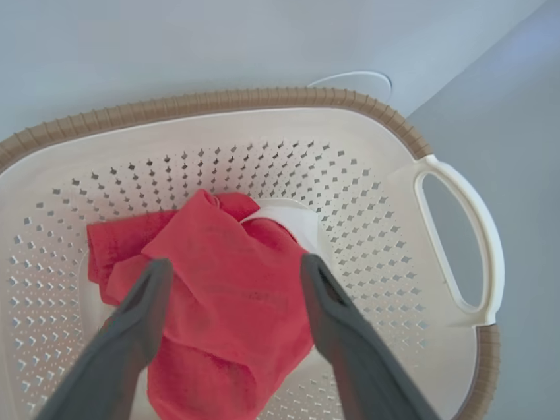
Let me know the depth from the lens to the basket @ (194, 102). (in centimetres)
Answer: 17.9 centimetres
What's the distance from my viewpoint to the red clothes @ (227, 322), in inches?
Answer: 7.3 inches
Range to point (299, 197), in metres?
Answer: 0.297 metres
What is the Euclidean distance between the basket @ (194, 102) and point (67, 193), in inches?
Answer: 3.9 inches
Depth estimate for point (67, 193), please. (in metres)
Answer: 0.187 metres
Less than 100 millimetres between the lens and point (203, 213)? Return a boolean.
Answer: False
